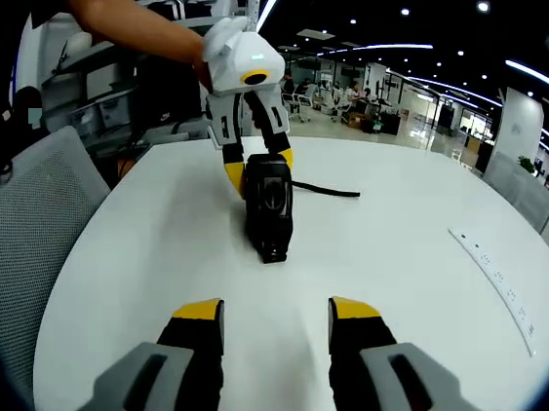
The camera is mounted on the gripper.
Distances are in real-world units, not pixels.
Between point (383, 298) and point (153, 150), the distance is 57 cm.
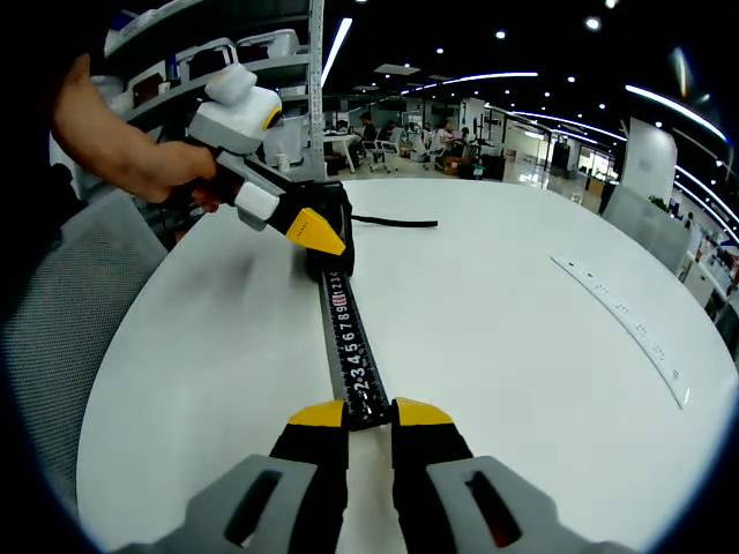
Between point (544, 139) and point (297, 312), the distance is 684 cm.
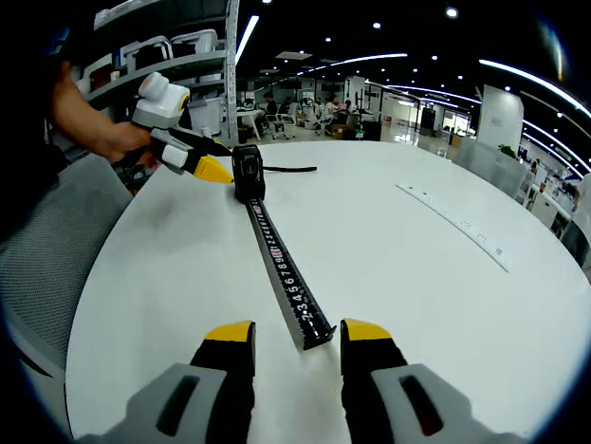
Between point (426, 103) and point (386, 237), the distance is 690 cm.
